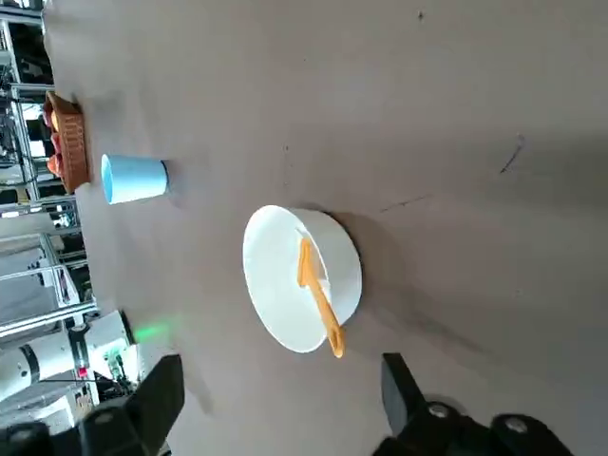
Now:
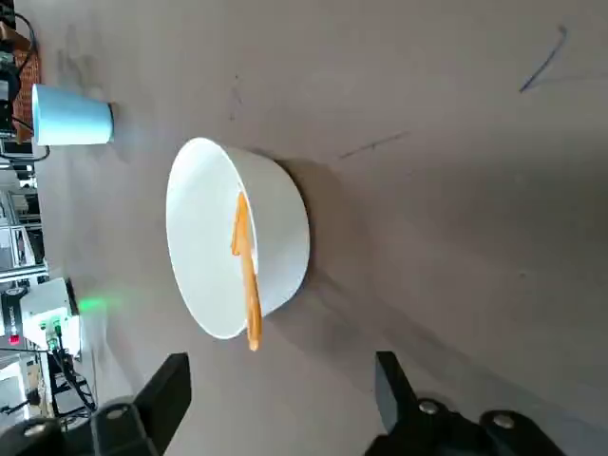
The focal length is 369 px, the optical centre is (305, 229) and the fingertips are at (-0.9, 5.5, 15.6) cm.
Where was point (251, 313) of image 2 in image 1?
[333, 332]
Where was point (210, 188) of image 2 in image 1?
[275, 237]
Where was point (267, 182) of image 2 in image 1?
[328, 233]
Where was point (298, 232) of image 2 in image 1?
[353, 267]
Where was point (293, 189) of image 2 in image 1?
[344, 235]
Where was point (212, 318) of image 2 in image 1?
[290, 337]
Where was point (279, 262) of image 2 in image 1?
[343, 292]
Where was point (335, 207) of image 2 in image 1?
[380, 248]
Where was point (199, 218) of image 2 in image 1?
[268, 260]
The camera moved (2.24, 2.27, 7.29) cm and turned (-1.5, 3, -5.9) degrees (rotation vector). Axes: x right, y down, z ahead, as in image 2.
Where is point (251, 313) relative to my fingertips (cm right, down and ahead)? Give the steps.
In image 1: (333, 332)
Lens distortion: small
With the camera's turn undone = (333, 332) rotated by (1.5, -3, 5.9) degrees = (303, 323)
Parallax in x = 303 − 251 = 52 px
Pixels from centre = 303 − 305 = -2 px
Depth = (focal length × move right − pixels from centre × move ahead) ÷ parallax = (369 × 2.24 − (-2) × 7.29) ÷ 52 = (826.56 − (-14.58)) ÷ 52 = 841.14 ÷ 52 = 16.2 cm
Right of the camera = (x − centre x) × depth ÷ focal length = (251 − 305) × 16.2 ÷ 369 = -2.4 cm
Down from the camera = (y − centre y) × depth ÷ focal length = (313 − 229) × 16.2 ÷ 369 = 3.7 cm
Offset = (right, down, depth) − fingertips = (-2.4, 3.7, 16.2) − (-0.9, 5.5, 15.6) = (-1.5, -1.8, 0.6) cm
Would closing now pinch that exact spot? maybe
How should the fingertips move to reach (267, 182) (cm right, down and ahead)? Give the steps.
In image 1: (328, 233)
Lens distortion: small
With the camera's turn undone = (328, 233) rotated by (1.5, -3, 5.9) degrees = (309, 225)
Parallax in y = 225 − 182 = 43 px
Pixels from centre = 225 − 229 = -4 px
Depth = (focal length × move down − pixels from centre × move ahead) ÷ parallax = (369 × 2.27 − (-4) × 7.29) ÷ 43 = (837.63 − (-29.16)) ÷ 43 = 866.79 ÷ 43 = 20.2 cm
Right of the camera = (x − centre x) × depth ÷ focal length = (267 − 305) × 20.2 ÷ 369 = -2.1 cm
Down from the camera = (y − centre y) × depth ÷ focal length = (182 − 229) × 20.2 ÷ 369 = -2.6 cm
Offset = (right, down, depth) − fingertips = (-2.1, -2.6, 20.2) − (-0.9, 5.5, 15.6) = (-1.2, -8.1, 4.6) cm
Would closing now pinch that exact spot? no
